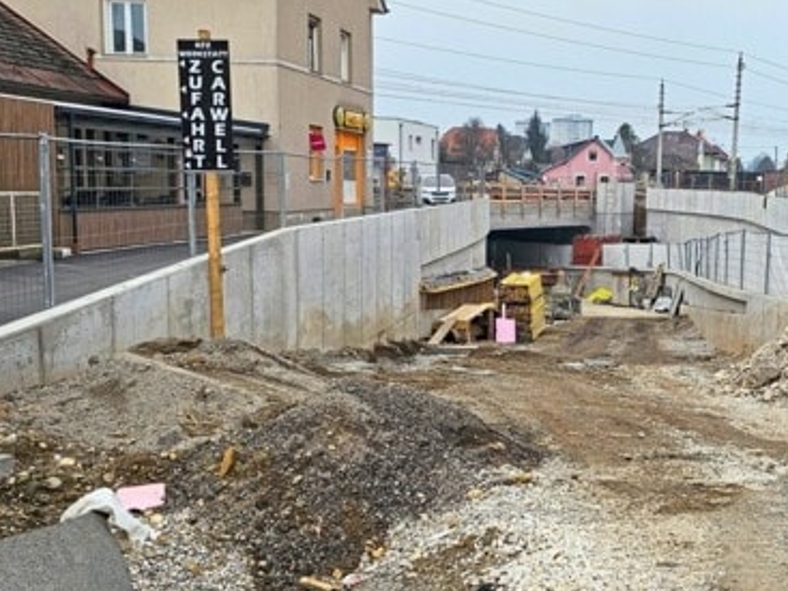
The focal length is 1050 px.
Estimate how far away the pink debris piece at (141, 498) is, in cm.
739.5
